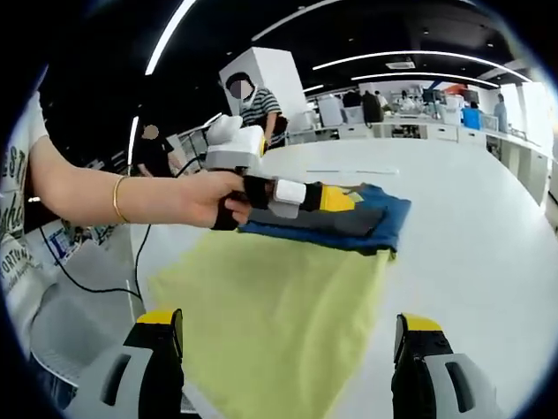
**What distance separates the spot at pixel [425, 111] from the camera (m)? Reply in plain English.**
From the viewpoint of this photo, the spot at pixel [425, 111] is 3.475 m away.

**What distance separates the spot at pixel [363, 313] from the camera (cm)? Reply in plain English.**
Relative to the camera, the spot at pixel [363, 313] sits at a depth of 13.7 cm.

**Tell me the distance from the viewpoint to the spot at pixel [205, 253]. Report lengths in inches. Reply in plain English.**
The depth of the spot at pixel [205, 253] is 13.0 in.

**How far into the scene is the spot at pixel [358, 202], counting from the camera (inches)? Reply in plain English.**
From where the picture was taken, the spot at pixel [358, 202] is about 12.8 in away.

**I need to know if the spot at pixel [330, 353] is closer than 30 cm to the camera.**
Yes.

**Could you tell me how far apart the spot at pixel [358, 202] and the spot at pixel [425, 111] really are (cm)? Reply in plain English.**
Between the spot at pixel [358, 202] and the spot at pixel [425, 111], the distance is 569.3 cm.

